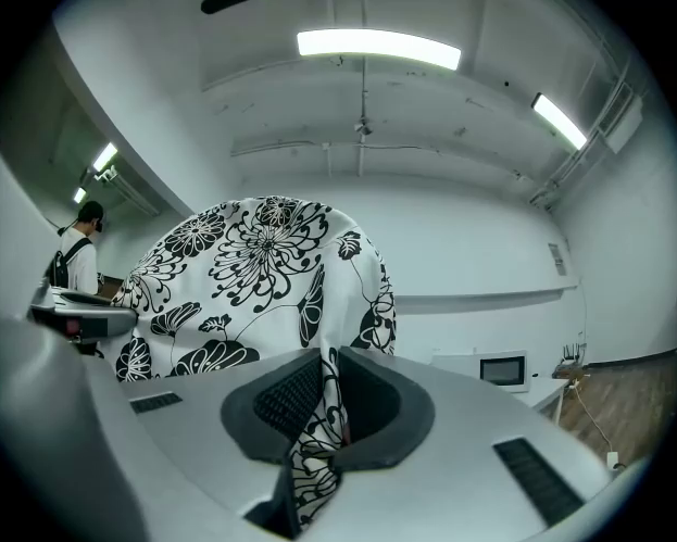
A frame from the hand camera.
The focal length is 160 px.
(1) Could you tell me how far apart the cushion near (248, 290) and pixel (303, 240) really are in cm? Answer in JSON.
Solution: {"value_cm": 7.1}
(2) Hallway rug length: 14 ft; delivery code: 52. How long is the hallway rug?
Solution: The hallway rug is 14 ft long.
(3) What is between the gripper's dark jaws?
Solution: Part of the black and white floral fabric is between the jaws.
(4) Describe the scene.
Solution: A wide-angle view shows a white room with bright ceiling lights and a wooden floor on the right. A large white fabric item with a black floral pattern fills the middle, with part of it between the dark jaws of a gripper. On the left, a person in a white top with a dark backpack is standing.
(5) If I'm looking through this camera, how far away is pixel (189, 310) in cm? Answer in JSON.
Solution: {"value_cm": 13.1}
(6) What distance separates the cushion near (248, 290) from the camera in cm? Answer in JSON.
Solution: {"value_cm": 14.3}
